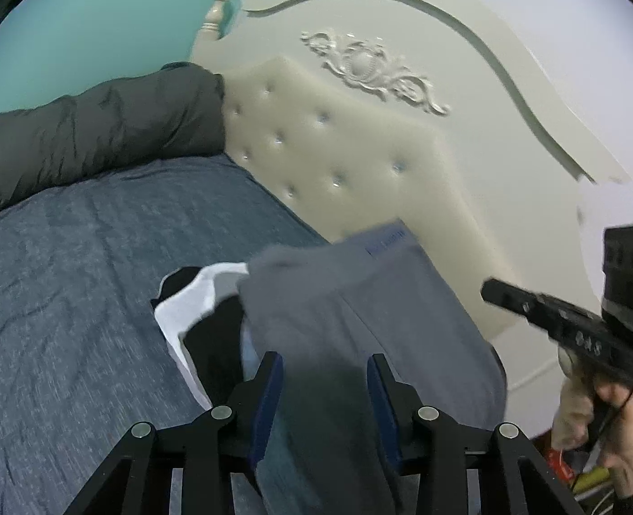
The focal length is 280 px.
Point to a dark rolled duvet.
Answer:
[75,126]

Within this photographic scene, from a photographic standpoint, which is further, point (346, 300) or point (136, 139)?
point (136, 139)

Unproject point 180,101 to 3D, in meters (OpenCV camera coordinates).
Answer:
(-0.341, -0.399, 0.565)

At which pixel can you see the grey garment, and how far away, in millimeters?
(368, 321), 182 millimeters

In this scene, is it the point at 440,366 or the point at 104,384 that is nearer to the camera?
the point at 440,366

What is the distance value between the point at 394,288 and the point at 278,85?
0.590 meters

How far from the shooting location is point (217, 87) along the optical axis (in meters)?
0.637

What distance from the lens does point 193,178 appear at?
0.642 metres

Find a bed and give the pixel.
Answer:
(75, 257)

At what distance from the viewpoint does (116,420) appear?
0.814 feet

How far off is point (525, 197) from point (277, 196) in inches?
21.43

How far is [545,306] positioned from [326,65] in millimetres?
580

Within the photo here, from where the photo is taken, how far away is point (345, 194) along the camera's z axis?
55.7 cm

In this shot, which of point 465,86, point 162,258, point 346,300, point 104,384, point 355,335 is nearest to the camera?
point 355,335

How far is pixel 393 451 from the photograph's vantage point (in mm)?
63

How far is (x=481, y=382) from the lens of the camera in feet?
0.559

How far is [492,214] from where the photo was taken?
1.299 ft

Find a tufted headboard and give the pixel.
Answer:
[346, 158]

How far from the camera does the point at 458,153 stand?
0.402 metres

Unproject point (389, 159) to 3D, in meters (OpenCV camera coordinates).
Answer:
(0.130, -0.179, 0.475)

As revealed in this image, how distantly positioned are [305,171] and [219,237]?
0.234 metres
